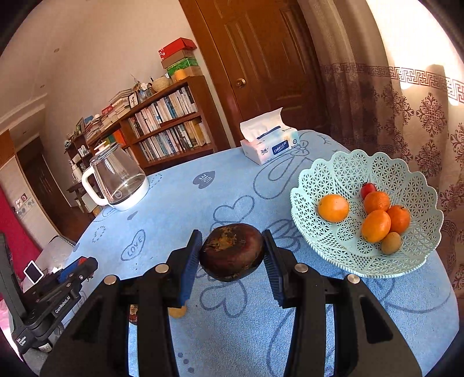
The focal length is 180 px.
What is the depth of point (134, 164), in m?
0.488
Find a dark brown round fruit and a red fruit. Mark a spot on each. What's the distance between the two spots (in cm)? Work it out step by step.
Dark brown round fruit: at (232, 255), depth ~ 9.4 cm
Red fruit: at (367, 189), depth ~ 20.5 cm
Gap across the image ~ 20.5 cm
Depth gap = 20.5 - 9.4 = 11.1 cm
Straight-line distance = sqrt(gap across the image**2 + depth gap**2) = sqrt(20.5**2 + 11.1**2) = 23.3 cm
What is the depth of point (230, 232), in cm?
10.9
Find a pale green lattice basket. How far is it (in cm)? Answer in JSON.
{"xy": [333, 174], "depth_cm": 24.9}
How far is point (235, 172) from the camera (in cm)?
42.0
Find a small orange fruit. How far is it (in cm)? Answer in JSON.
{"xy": [177, 312], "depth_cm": 17.0}
